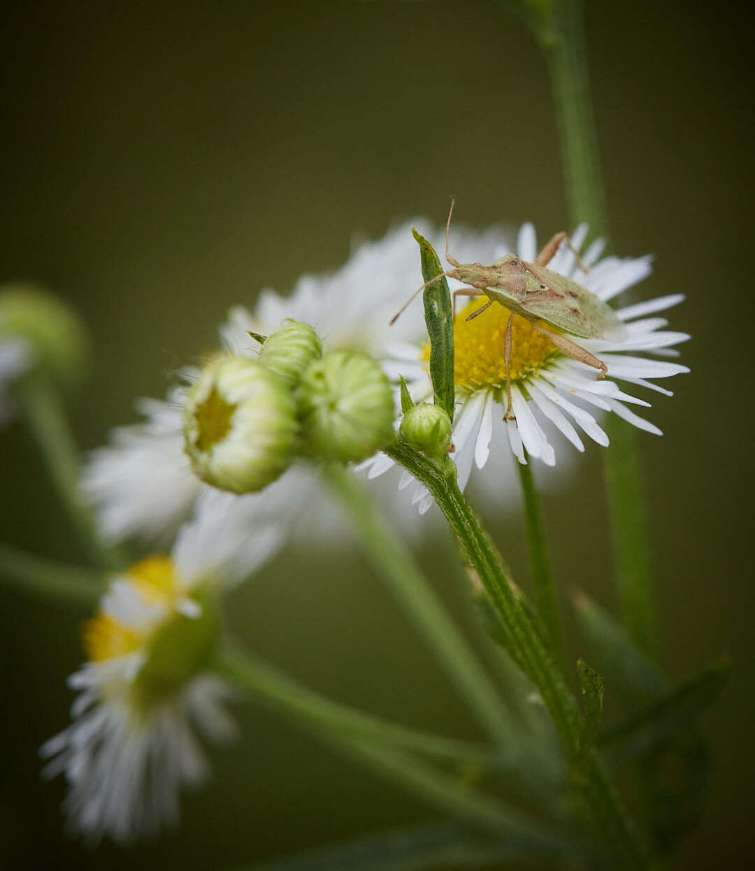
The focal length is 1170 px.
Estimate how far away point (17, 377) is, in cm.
8.3
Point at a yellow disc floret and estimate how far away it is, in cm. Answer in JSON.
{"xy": [492, 349], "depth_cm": 5.0}
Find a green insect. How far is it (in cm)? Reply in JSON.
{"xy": [535, 301], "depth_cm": 4.8}
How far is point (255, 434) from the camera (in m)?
0.040
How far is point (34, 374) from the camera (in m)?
0.085
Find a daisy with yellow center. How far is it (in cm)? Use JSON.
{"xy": [155, 677], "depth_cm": 5.9}
